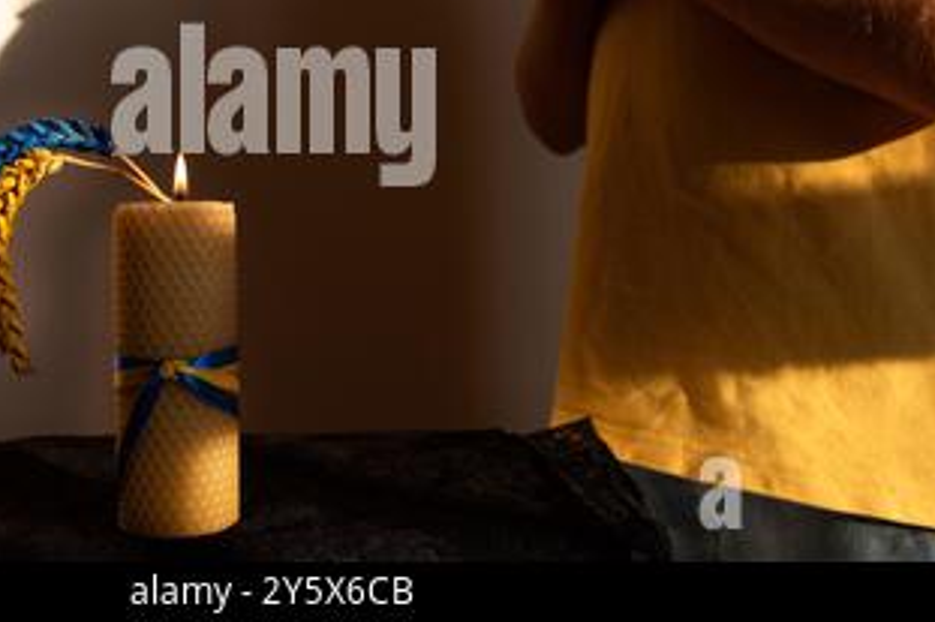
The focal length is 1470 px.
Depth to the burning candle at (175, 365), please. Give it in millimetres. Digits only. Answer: 549
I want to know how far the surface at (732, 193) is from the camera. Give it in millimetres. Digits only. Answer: 600
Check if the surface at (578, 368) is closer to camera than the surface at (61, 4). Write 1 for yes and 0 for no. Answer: 1
